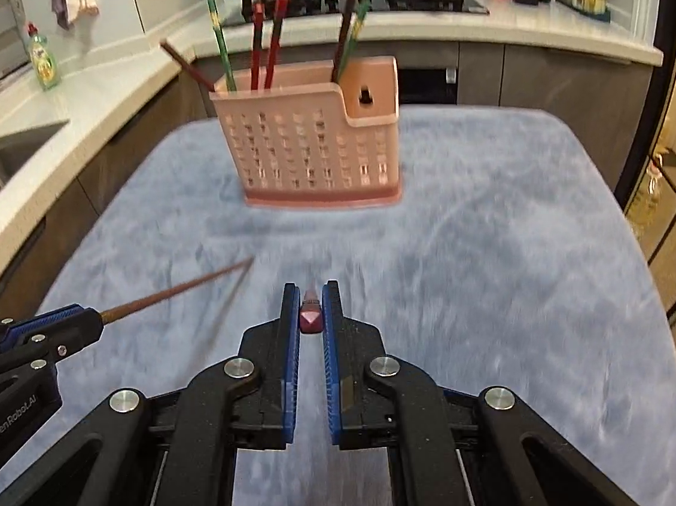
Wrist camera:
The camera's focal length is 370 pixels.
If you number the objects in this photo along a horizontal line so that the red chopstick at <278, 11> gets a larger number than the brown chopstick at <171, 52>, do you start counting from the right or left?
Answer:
Left
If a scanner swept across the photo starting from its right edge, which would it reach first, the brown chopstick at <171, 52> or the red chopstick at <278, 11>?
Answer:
The red chopstick
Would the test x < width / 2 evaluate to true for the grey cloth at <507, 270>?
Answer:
No
